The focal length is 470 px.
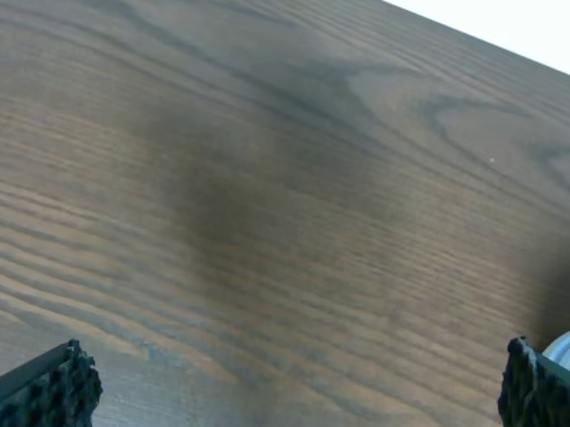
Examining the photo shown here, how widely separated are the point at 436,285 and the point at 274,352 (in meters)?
0.132

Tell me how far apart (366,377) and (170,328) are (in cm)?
13.4

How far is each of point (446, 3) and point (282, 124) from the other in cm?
19.7

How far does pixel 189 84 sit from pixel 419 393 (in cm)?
28.0

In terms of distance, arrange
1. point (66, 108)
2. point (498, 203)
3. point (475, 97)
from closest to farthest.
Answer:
1. point (66, 108)
2. point (498, 203)
3. point (475, 97)

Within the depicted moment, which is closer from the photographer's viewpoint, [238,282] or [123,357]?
[123,357]

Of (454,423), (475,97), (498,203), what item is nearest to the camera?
(454,423)

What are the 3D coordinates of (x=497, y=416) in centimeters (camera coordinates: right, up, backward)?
(15.0, -14.3, -32.1)

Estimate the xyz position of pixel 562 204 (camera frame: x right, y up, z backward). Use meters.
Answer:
(0.239, 0.007, -0.390)

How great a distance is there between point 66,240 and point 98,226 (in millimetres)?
21

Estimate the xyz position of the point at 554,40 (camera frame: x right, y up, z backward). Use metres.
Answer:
(0.248, 0.159, -0.415)

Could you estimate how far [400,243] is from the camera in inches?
13.78

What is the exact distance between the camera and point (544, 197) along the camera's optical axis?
1.276 feet

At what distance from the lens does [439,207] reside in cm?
36.6

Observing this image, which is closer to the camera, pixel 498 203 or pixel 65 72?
pixel 65 72

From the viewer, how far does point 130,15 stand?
1.213 ft

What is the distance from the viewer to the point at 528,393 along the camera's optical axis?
0.085m

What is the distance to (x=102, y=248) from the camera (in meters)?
0.309

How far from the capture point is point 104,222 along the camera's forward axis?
0.315 m

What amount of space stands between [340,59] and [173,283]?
23.0 cm

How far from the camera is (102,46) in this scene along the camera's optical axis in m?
0.356

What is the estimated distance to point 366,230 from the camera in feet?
1.141
